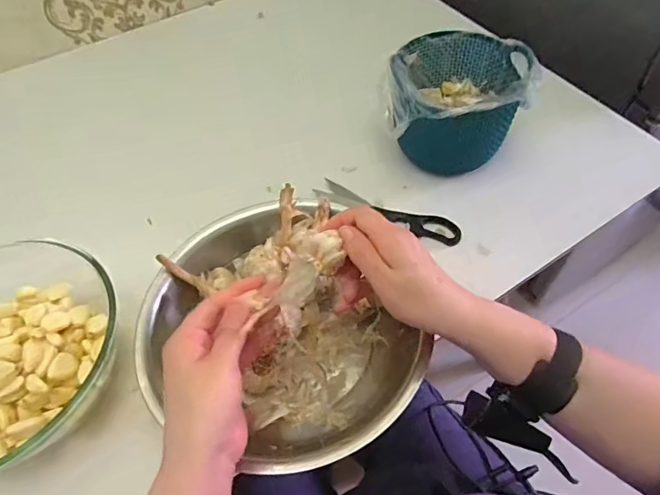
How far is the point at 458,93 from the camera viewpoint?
2.037ft

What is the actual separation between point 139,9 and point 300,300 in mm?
711

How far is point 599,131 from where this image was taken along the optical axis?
0.639 m

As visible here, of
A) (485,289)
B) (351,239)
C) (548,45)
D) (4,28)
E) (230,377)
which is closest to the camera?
(230,377)

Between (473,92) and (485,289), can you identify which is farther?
(473,92)

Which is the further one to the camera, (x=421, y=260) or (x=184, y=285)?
(x=184, y=285)

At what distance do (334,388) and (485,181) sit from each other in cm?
59.0

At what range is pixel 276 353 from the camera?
456mm

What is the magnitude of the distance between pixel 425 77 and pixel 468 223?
410 millimetres

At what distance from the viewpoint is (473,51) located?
0.587 metres

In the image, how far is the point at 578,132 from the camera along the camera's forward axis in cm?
67.0

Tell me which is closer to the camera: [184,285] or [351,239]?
[351,239]

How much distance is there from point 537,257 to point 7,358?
2.627 feet

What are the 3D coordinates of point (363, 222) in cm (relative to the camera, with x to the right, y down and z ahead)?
(2.9, -2.1, 38.4)

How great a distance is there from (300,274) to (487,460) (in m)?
0.365

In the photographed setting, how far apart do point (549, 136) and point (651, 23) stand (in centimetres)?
21.0

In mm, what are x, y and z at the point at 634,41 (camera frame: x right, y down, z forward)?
(481, -325, 696)

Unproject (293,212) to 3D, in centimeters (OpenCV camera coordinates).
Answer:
(-3.5, -3.5, 45.9)

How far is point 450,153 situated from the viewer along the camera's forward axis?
1.900 ft

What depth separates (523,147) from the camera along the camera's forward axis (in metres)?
0.779

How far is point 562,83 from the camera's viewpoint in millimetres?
672

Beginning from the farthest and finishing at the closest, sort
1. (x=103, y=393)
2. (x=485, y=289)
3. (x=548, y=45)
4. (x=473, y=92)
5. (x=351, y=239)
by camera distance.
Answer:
(x=548, y=45)
(x=473, y=92)
(x=485, y=289)
(x=103, y=393)
(x=351, y=239)

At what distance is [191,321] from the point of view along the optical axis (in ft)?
1.182
